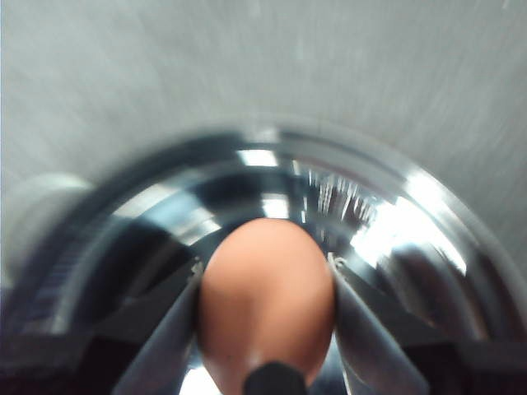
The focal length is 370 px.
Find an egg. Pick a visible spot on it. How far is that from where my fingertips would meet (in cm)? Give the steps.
Where the fingertips would meet: pixel (269, 267), depth ≈ 13.4 cm
Egg: pixel (266, 306), depth ≈ 10.2 cm
Ahead = object depth - fingertip depth = 10.2 - 13.4 = -3.2 cm
Right of the fingertips ≈ -0.1 cm
Down from the fingertips ≈ 0.4 cm
Straight-line distance = √(ahead² + right² + down²) = √((-3.2)² + (-0.1)² + 0.4²) = 3.2 cm
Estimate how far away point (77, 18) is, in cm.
42.1
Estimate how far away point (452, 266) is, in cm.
16.6
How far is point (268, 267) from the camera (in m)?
0.109
